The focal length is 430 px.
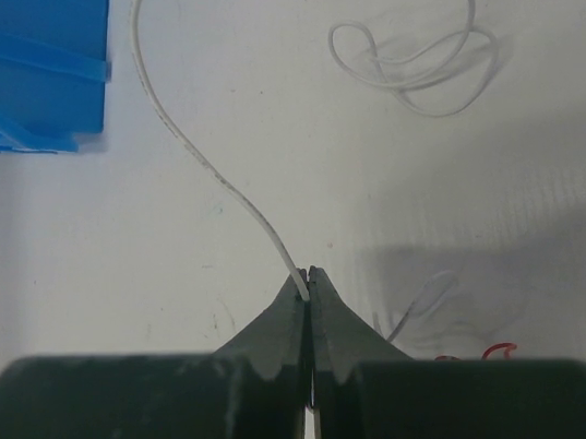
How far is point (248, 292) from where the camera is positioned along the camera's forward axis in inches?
9.44

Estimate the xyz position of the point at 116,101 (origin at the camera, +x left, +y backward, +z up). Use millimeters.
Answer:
(137, -337, 92)

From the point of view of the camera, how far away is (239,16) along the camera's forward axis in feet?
0.80

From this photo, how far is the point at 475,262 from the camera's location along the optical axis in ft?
0.52

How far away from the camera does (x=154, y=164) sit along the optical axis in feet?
0.99

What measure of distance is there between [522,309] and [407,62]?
107 mm

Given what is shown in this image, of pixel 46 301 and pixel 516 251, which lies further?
pixel 46 301

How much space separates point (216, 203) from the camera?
258mm

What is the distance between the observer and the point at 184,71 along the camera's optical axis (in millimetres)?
279

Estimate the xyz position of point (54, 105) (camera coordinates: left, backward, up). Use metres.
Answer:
(0.173, -0.315, 0.082)

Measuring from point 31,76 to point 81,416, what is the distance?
0.33m

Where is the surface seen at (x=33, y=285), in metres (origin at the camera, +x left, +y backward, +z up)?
(0.276, -0.461, -0.070)

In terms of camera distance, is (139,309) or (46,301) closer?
(139,309)

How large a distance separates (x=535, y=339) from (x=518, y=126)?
0.07m

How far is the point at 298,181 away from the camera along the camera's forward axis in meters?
0.21

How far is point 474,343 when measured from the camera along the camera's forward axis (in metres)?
0.16

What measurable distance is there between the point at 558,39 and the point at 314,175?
0.11m

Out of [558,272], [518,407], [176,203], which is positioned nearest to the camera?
[518,407]

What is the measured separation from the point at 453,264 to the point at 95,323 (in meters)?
0.31

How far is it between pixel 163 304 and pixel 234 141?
0.13 m

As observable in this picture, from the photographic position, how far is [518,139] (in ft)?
0.48

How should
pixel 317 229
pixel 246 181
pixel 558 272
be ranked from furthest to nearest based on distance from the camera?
pixel 246 181
pixel 317 229
pixel 558 272
